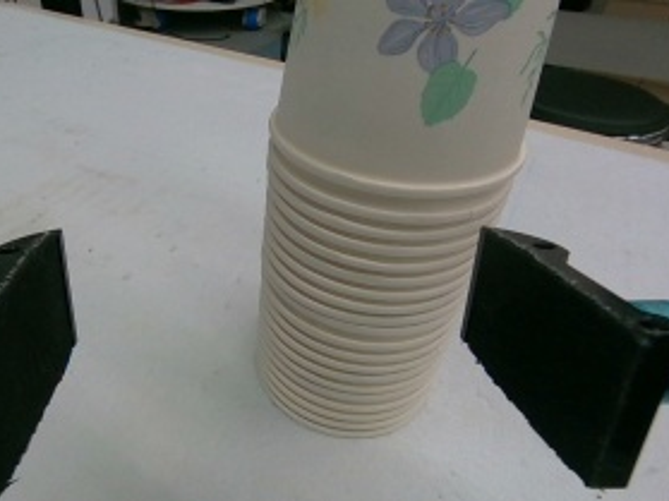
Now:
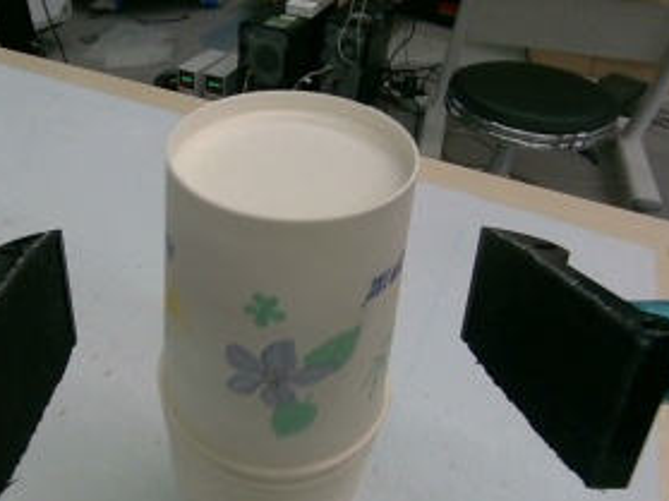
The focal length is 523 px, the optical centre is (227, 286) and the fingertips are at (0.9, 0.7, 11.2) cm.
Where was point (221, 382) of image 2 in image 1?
[372, 45]
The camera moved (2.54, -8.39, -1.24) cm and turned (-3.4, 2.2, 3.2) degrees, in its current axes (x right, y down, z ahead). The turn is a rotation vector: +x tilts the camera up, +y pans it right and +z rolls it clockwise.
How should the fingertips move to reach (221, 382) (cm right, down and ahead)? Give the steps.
Match in image 1: (372, 45)
Lens distortion: small
Without the rotation = (372, 45) rotated by (3.4, -2.2, -3.2) degrees = (340, 1)
Disparity in y = 1 - 382 = -381 px
Pixels from centre = 1 - 286 = -285 px
Depth = (focal length * move down - pixels from centre * move ahead) / disparity = (523 * (-8.39) - (-285) * (-1.24)) / (-381) = (-4387.97 - 353.4) / (-381) = -4741.37 / (-381) = 12.4 cm
Right of the camera = (x - centre x) * depth / focal length = (221 - 227) * 12.4 / 523 = -0.1 cm
Down from the camera = (y - centre y) * depth / focal length = (382 - 286) * 12.4 / 523 = 2.3 cm
Offset = (right, down, depth) - fingertips = (-0.1, 2.3, 12.4) - (0.9, 0.7, 11.2) = (-1.0, 1.6, 1.2) cm
If I closed now, would that point be between the fingertips? no
